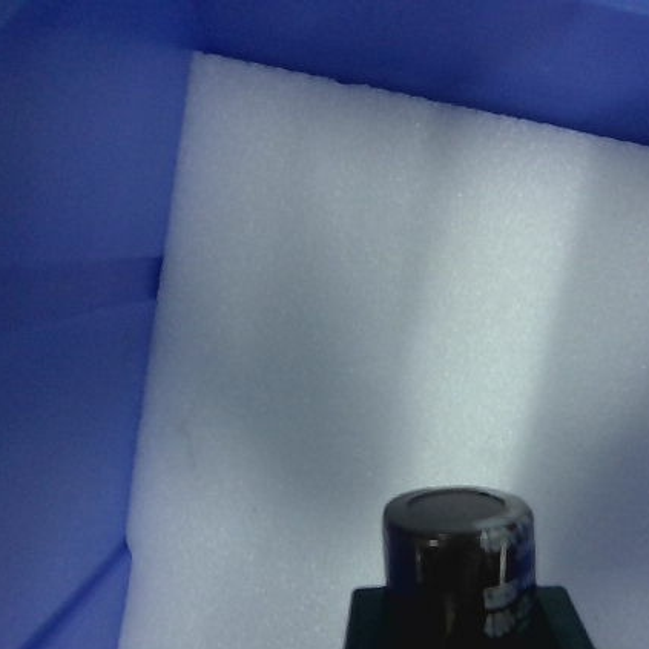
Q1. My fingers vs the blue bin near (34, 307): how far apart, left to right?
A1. 9.2cm left

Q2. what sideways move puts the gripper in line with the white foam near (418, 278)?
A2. 0.9cm left

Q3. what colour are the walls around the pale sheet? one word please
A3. blue

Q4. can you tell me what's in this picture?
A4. a black cylindrical part with pale markings sits at the bottom edge, above a white foam-like sheet lining a blue container.

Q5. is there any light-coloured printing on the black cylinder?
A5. yes, there are pale markings on its right side.

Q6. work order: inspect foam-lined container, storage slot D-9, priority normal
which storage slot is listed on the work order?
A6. slot D-9

